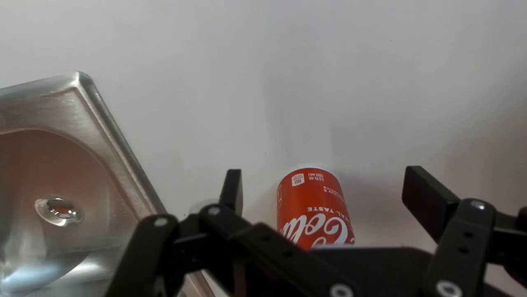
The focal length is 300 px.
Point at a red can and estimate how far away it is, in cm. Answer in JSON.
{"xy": [311, 202], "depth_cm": 22.6}
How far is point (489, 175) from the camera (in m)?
0.266
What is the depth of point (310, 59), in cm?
20.9
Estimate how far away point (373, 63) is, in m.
0.210
